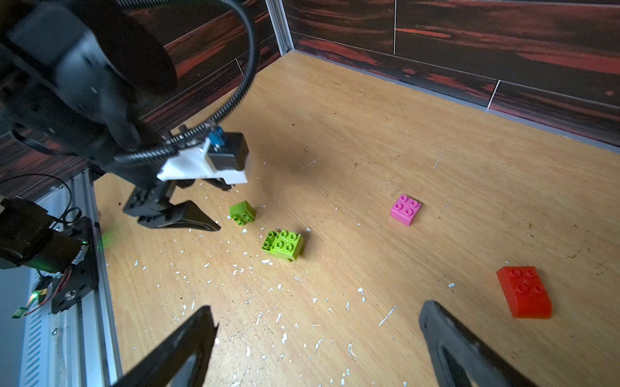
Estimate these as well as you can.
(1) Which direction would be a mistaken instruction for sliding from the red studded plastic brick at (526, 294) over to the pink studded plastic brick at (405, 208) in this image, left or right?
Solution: Right
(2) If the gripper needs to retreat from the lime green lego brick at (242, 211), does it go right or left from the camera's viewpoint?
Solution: Right
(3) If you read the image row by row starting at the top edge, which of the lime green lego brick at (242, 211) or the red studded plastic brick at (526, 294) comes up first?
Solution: The lime green lego brick
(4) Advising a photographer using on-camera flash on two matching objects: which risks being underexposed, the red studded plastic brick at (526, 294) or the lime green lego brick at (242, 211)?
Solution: The lime green lego brick
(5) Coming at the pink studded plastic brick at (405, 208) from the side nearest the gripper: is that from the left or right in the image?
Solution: Left
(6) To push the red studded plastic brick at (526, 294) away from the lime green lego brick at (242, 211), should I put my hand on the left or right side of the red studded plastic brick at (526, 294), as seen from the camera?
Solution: Left
